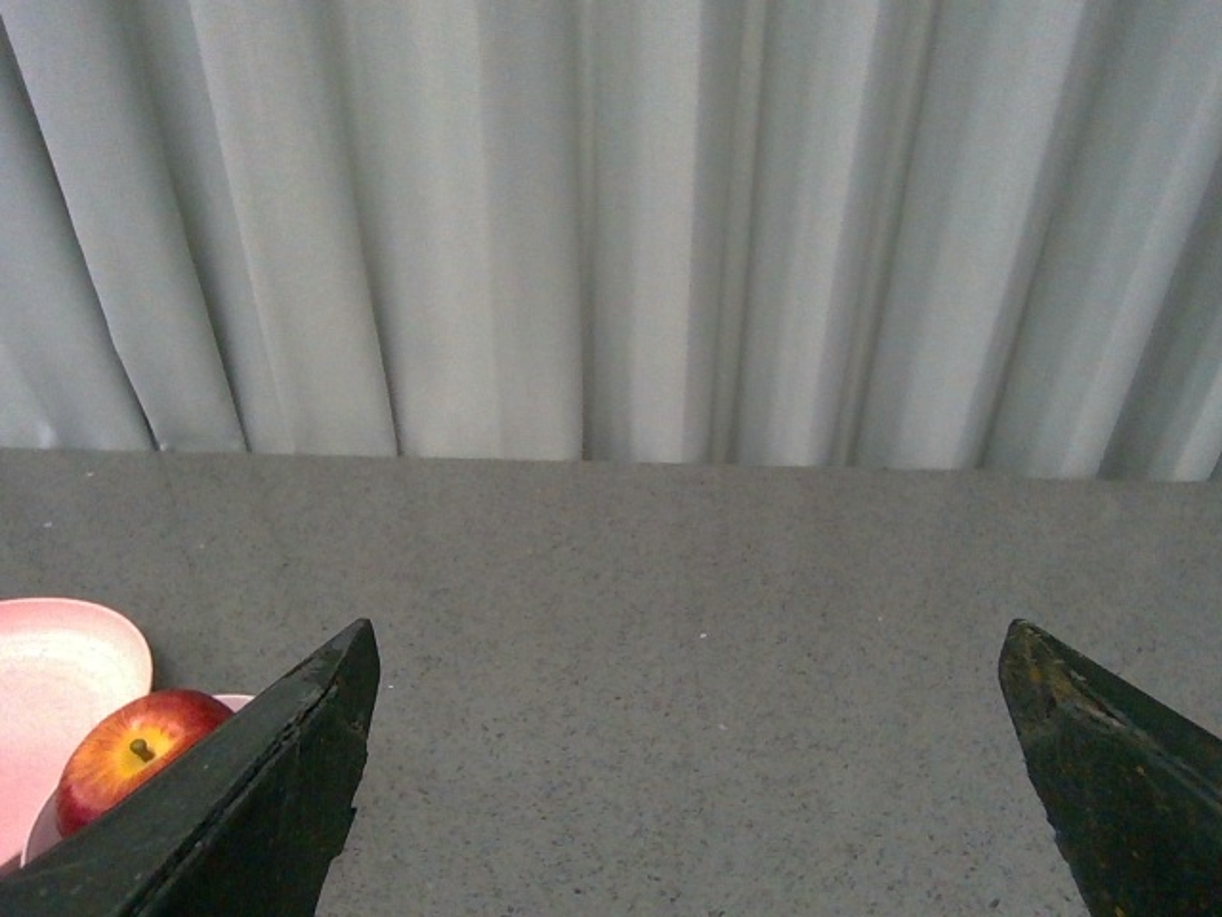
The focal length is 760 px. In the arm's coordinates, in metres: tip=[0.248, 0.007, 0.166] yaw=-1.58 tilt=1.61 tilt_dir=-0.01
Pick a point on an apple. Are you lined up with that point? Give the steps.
Apple: pixel (146, 734)
Going straight down, the gripper lands: below the picture
Offset right in the picture ≈ -0.204 m
Offset up in the picture ≈ 0.145 m
Picture right, in the arm's axes = (cos(yaw), sin(yaw)) = (cos(-1.58), sin(-1.58)) = (-0.009, -1.000)
Picture up, in the arm's axes = (-sin(yaw), cos(yaw)) = (1.000, -0.009)
Move = offset right * picture right + offset up * picture up = -0.204 * (-0.009, -1.000) + 0.145 * (1.000, -0.009) = (0.147, 0.203) m
New position = tip + move = (0.248, 0.007) + (0.147, 0.203) = (0.395, 0.210) m
Distance to move = sqrt(0.147^2 + 0.203^2) = 0.251 m
Lined up (within 0.02 m)? 0.251 >= 0.02, so no
